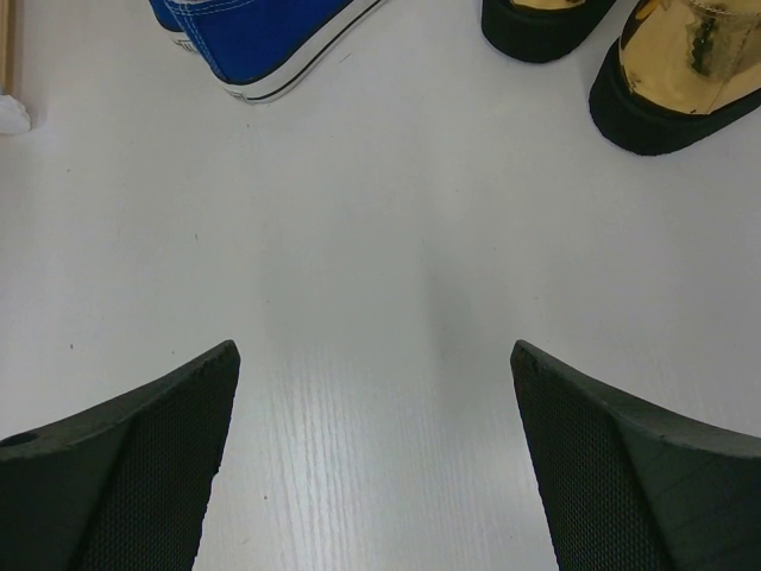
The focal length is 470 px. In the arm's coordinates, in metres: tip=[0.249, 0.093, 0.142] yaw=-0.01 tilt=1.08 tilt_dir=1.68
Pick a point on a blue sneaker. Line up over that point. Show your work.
Blue sneaker: pixel (259, 44)
Where the gripper would land: (422, 366)
Gap right in the picture ≈ -0.093 m
Gap up in the picture ≈ 0.201 m
Picture right, in the arm's axes = (cos(yaw), sin(yaw)) = (cos(-0.01), sin(-0.01)) = (1.000, -0.010)
Picture up, in the arm's axes = (-sin(yaw), cos(yaw)) = (0.010, 1.000)
Move = gap right × picture right + gap up × picture up = -0.093 × (1.000, -0.010) + 0.201 × (0.010, 1.000) = (-0.091, 0.202) m
Target = tip + move = (0.249, 0.093) + (-0.091, 0.202) = (0.158, 0.295) m
Distance to move = √((-0.091)² + 0.202²) = 0.222 m
Lined up to begin with (within 0.02 m)? 0.222 ≥ 0.02, so no
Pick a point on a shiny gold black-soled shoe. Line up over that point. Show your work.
Shiny gold black-soled shoe: pixel (532, 30)
Where the gripper would land: (422, 366)
Gap right in the picture ≈ 0.073 m
Gap up in the picture ≈ 0.192 m
Picture right, in the arm's axes = (cos(yaw), sin(yaw)) = (cos(-0.01), sin(-0.01)) = (1.000, -0.010)
Picture up, in the arm's axes = (-sin(yaw), cos(yaw)) = (0.010, 1.000)
Move = gap right × picture right + gap up × picture up = 0.073 × (1.000, -0.010) + 0.192 × (0.010, 1.000) = (0.075, 0.191) m
Target = tip + move = (0.249, 0.093) + (0.075, 0.191) = (0.324, 0.284) m
Distance to move = √(0.075² + 0.191²) = 0.205 m
Lined up to begin with (within 0.02 m)? 0.205 ≥ 0.02, so no
